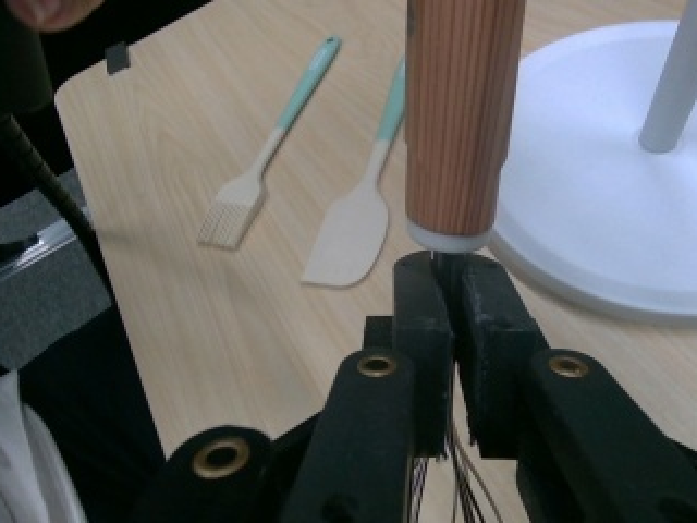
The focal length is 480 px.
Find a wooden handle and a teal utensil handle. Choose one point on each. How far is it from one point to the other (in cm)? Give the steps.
Wooden handle: at (465, 31), depth ≈ 7.3 cm
Teal utensil handle: at (321, 62), depth ≈ 36.1 cm
Gap across the image ≈ 13.7 cm
Depth gap = 36.1 − 7.3 = 28.8 cm
Straight-line distance = √(gap across the image² + depth gap²) = √(13.7² + 28.8²) = 31.9 cm
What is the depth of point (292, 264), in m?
0.273
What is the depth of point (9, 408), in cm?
31.8
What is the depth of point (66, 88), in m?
0.432
